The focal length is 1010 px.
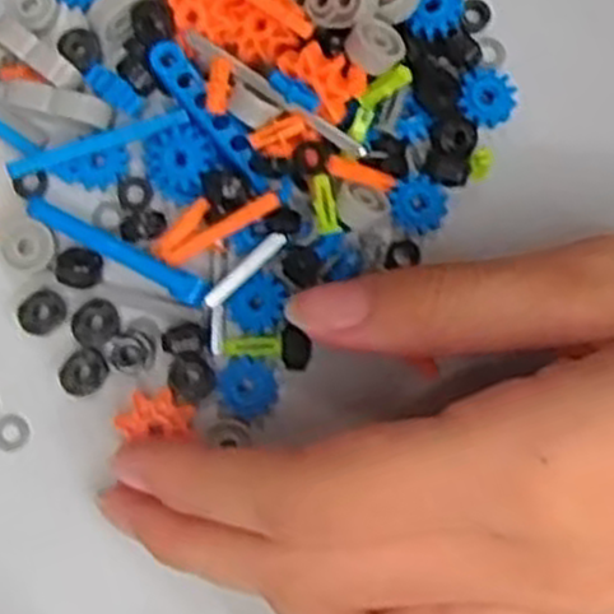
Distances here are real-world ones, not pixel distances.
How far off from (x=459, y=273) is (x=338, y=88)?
5.1cm

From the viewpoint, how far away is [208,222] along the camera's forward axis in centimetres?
22.3

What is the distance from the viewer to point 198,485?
195 mm

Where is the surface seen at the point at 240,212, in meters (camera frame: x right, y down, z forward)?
(-0.015, -0.021, 0.221)

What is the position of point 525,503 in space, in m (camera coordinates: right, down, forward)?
(0.036, 0.032, 0.174)

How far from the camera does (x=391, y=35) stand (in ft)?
0.72

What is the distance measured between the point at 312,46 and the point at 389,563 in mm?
108

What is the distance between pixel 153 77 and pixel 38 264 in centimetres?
5.0

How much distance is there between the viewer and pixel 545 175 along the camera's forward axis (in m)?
0.24

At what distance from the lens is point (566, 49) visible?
23.9 centimetres

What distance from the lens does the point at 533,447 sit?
0.572 ft

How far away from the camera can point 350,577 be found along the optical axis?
190mm

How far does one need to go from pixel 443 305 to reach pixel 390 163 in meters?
0.04

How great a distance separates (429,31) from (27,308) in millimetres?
111

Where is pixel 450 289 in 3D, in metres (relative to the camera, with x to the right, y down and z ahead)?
(0.028, -0.004, 0.202)

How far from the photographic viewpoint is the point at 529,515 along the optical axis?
174 millimetres

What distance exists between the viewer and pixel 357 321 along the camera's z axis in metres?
0.21

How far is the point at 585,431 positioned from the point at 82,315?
11.1 cm
